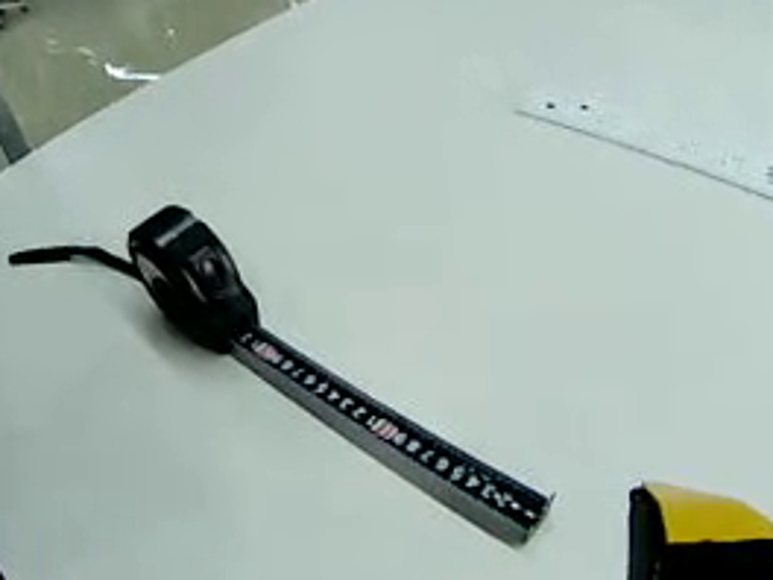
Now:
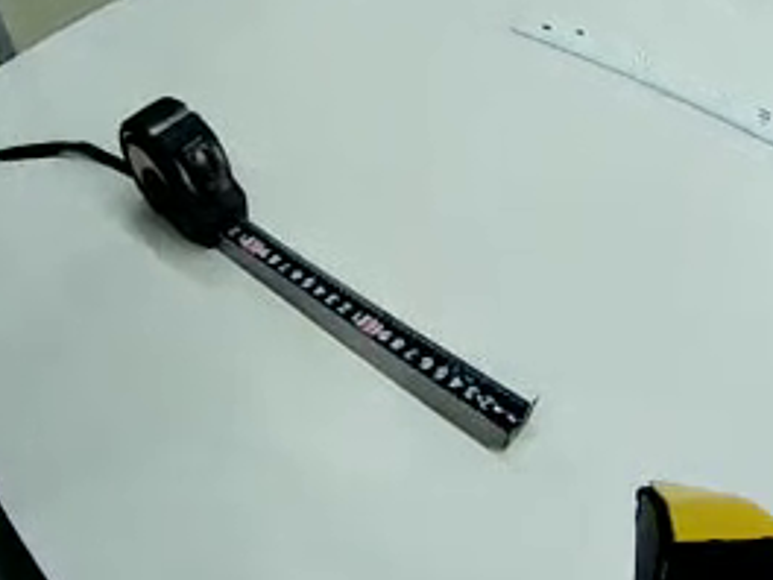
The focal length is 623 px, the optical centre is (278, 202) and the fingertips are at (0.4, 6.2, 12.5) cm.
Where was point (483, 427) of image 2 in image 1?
[501, 524]
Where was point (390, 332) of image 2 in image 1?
[405, 435]
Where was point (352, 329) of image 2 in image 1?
[367, 433]
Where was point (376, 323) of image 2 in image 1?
[391, 427]
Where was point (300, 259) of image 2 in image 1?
[313, 364]
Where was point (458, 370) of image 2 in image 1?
[474, 470]
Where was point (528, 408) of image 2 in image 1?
[546, 504]
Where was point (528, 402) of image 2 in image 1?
[546, 498]
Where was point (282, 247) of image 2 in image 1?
[295, 353]
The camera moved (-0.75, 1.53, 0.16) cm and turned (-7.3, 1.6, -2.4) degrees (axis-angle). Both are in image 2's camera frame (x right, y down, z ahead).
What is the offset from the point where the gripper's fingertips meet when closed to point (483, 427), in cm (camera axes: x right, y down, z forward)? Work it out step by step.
Same point in image 1: (501, 524)
Lens distortion: too large to triangulate
Depth by eye ≈ 28.4 cm
Right of the camera ≈ 10.2 cm
Down from the camera ≈ 11.2 cm
From the fingertips = (right, down, depth) - fingertips = (10.2, 11.2, 28.4) - (0.4, 6.2, 12.5) = (9.8, 5.0, 15.9) cm
Is that point where the fingertips would close? no
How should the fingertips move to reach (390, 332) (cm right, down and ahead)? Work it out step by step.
Same point in image 1: (405, 435)
Lens distortion: too large to triangulate
Depth by eye ≈ 33.4 cm
Right of the camera ≈ 6.2 cm
Down from the camera ≈ 7.2 cm
From the fingertips = (right, down, depth) - fingertips = (6.2, 7.2, 33.4) - (0.4, 6.2, 12.5) = (5.8, 1.0, 20.9) cm
Is that point where the fingertips would close? no
